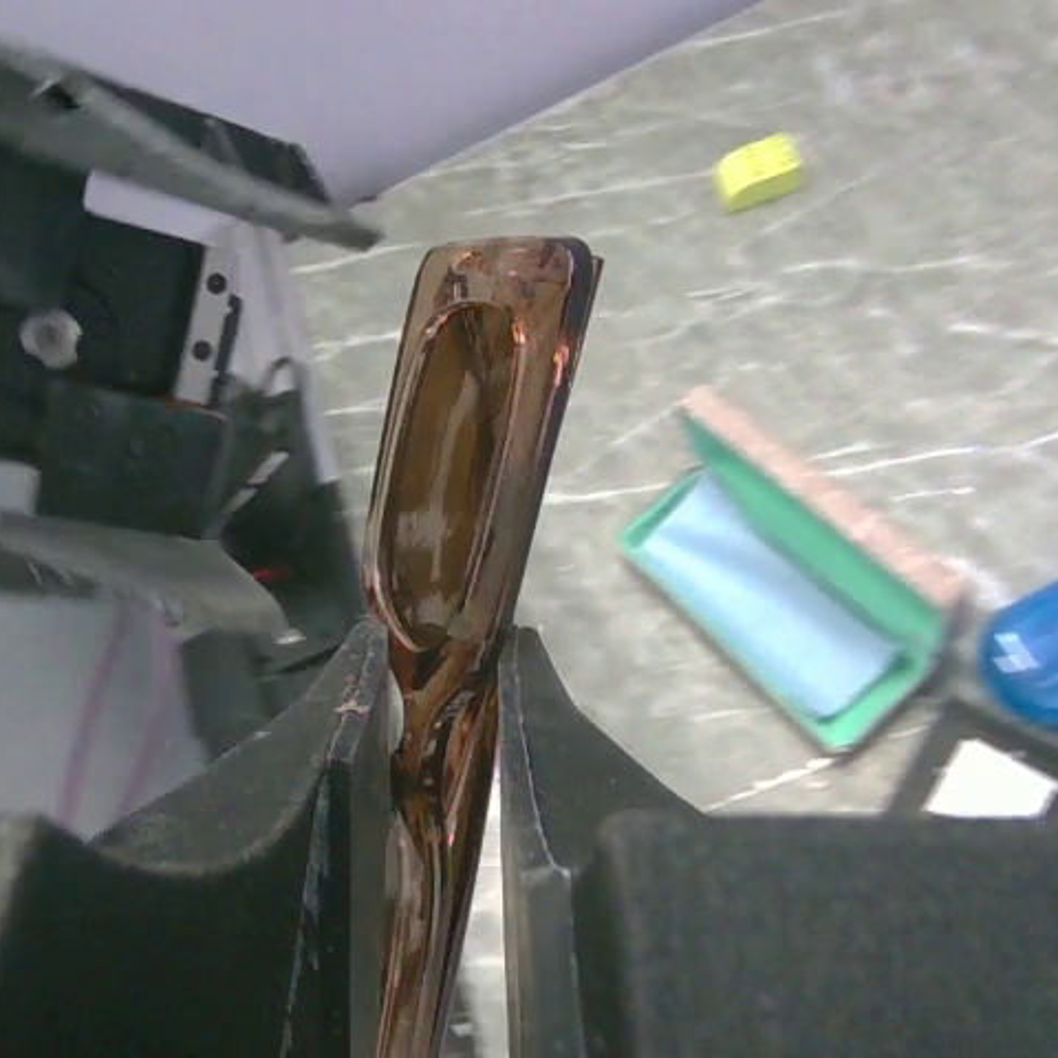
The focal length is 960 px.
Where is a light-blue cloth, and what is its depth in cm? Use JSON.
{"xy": [805, 649], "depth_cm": 47.4}
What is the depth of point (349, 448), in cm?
63.3
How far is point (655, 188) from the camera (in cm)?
64.2
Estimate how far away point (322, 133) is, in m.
0.723
